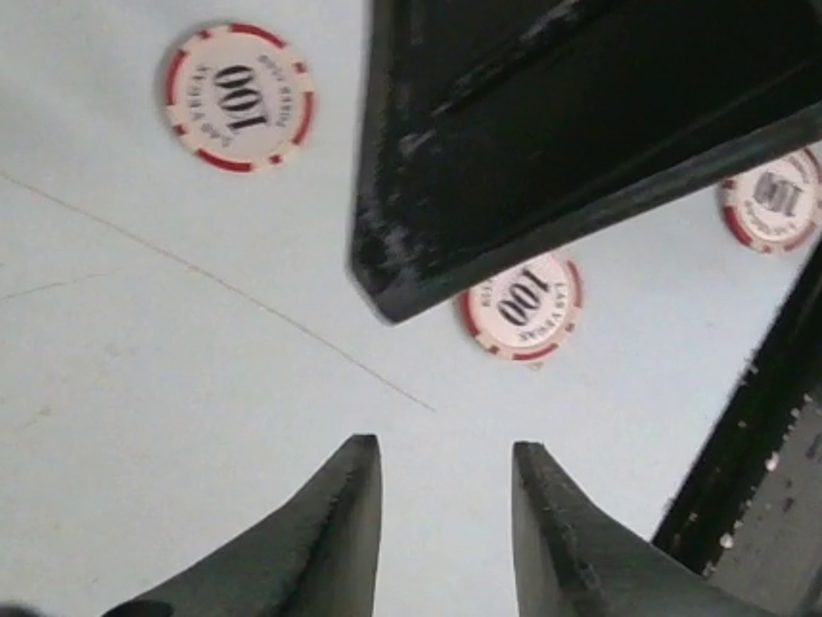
Input: What's the minimum gripper opening that fits around the red-and-white chip at pixel column 238, row 77? Tell me briefly.
Output: 3.9 centimetres or so.
Input: In this picture, how far from the camera is the red-and-white chip at pixel column 238, row 77? Tell me briefly.
Output: About 22.7 centimetres.
